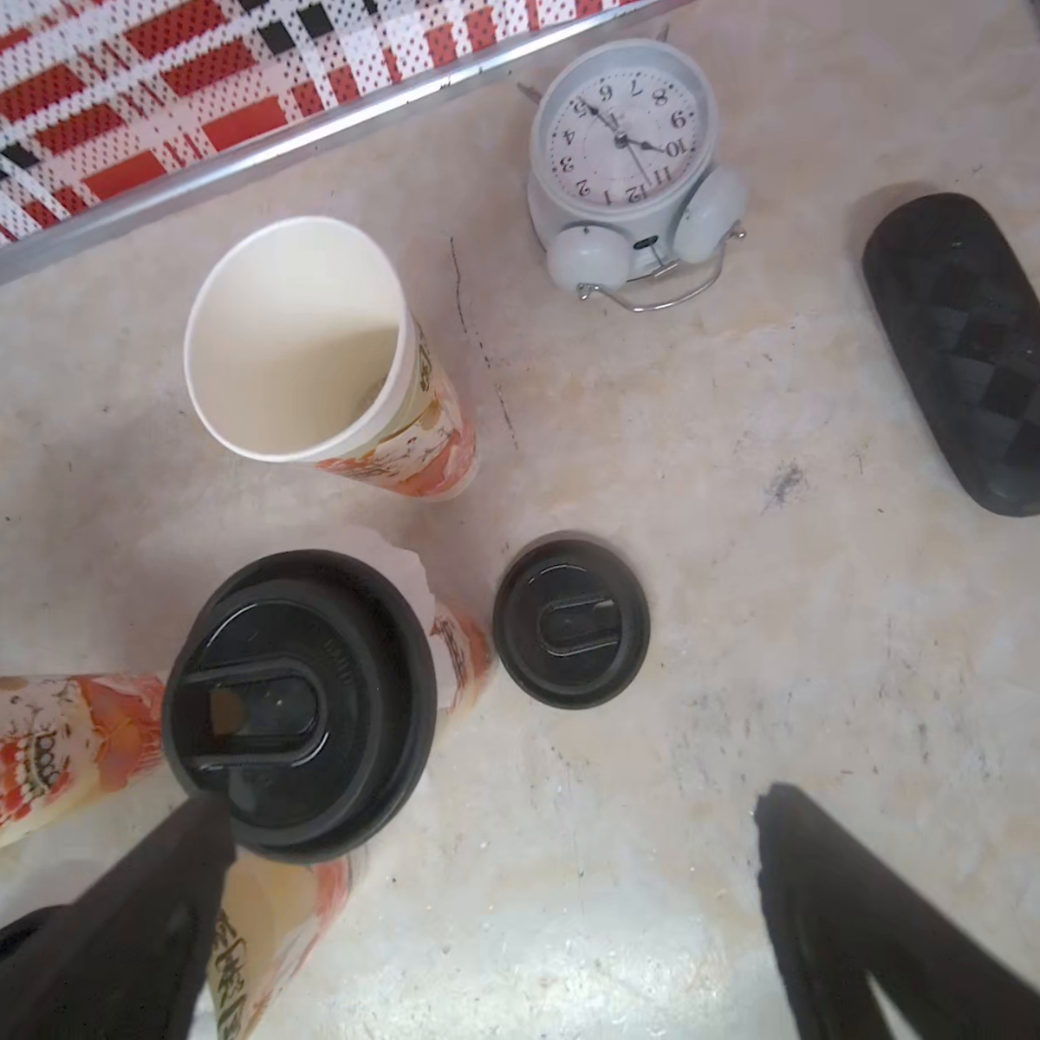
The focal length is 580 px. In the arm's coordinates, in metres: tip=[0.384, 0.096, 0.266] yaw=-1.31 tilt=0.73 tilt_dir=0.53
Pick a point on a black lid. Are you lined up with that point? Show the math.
Black lid: pixel (569, 612)
Spot straight below the gripper: (591, 716)
Gap right in the picture ≈ -0.008 m
Gap up in the picture ≈ 0.054 m
Picture right, in the arm's axes = (cos(yaw), sin(yaw)) = (cos(-1.31), sin(-1.31)) = (0.258, -0.966)
Picture up, in the arm's axes = (-sin(yaw), cos(yaw)) = (0.966, 0.258)
Move = gap right * picture right + gap up * picture up = -0.008 * (0.258, -0.966) + 0.054 * (0.966, 0.258) = (0.050, 0.022) m
Target = tip + move = (0.384, 0.096) + (0.050, 0.022) = (0.434, 0.118) m
Distance to move = sqrt(0.050^2 + 0.022^2) = 0.055 m
Lined up (within 0.02 m)? 0.055 >= 0.02, so no
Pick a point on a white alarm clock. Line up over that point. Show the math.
White alarm clock: pixel (633, 200)
Spot straight below the gripper: (591, 716)
Gap right in the picture ≈ 0.038 m
Gap up in the picture ≈ 0.262 m
Picture right, in the arm's axes = (cos(yaw), sin(yaw)) = (cos(-1.31), sin(-1.31)) = (0.258, -0.966)
Picture up, in the arm's axes = (-sin(yaw), cos(yaw)) = (0.966, 0.258)
Move = gap right * picture right + gap up * picture up = 0.038 * (0.258, -0.966) + 0.262 * (0.966, 0.258) = (0.263, 0.031) m
Target = tip + move = (0.384, 0.096) + (0.263, 0.031) = (0.647, 0.127) m
Distance to move = sqrt(0.263^2 + 0.031^2) = 0.265 m
Lined up before moving (within 0.02 m)? 0.265 >= 0.02, so no
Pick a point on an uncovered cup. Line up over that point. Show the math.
Uncovered cup: pixel (269, 308)
Spot straight below the gripper: (591, 716)
Gap right in the picture ≈ -0.112 m
Gap up in the picture ≈ 0.157 m
Picture right, in the arm's axes = (cos(yaw), sin(yaw)) = (cos(-1.31), sin(-1.31)) = (0.258, -0.966)
Picture up, in the arm's axes = (-sin(yaw), cos(yaw)) = (0.966, 0.258)
Move = gap right * picture right + gap up * picture up = -0.112 * (0.258, -0.966) + 0.157 * (0.966, 0.258) = (0.123, 0.149) m
Target = tip + move = (0.384, 0.096) + (0.123, 0.149) = (0.507, 0.245) m
Distance to move = sqrt(0.123^2 + 0.149^2) = 0.193 m
Lined up before moving (within 0.02 m)? 0.193 >= 0.02, so no
